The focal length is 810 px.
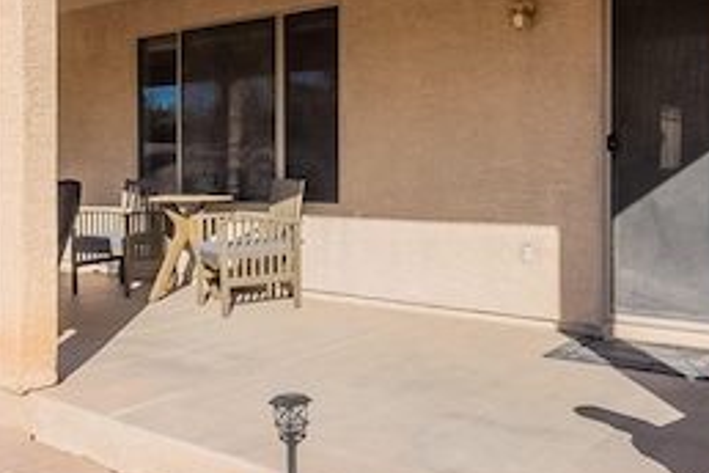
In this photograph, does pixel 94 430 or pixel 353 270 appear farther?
pixel 353 270

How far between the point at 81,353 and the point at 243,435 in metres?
1.68

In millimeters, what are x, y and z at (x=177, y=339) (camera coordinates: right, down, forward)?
(-973, 563, 4743)

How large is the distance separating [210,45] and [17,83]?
336 cm

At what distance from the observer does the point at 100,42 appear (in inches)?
307

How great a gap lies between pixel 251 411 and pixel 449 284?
86.7 inches

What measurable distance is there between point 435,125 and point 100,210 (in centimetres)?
362

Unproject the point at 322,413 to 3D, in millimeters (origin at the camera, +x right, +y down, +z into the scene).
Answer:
(-113, 704, 3365)

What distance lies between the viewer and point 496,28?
4.91 meters

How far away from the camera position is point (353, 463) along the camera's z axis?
9.25ft

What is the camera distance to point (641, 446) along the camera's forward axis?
9.38 feet

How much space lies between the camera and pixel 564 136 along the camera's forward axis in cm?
468

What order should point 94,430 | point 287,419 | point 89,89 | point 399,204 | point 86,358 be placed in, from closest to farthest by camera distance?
point 287,419
point 94,430
point 86,358
point 399,204
point 89,89

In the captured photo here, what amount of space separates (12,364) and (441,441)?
2.00 meters

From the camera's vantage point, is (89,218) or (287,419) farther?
(89,218)

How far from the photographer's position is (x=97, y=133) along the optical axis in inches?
313

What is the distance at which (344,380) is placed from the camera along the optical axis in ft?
12.7

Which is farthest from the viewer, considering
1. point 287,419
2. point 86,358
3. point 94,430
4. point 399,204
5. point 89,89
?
point 89,89

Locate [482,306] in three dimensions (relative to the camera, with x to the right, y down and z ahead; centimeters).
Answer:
(83, 44, 517)

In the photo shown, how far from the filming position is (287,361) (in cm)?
426

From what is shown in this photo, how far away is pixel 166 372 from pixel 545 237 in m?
2.28

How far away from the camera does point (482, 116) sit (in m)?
5.03
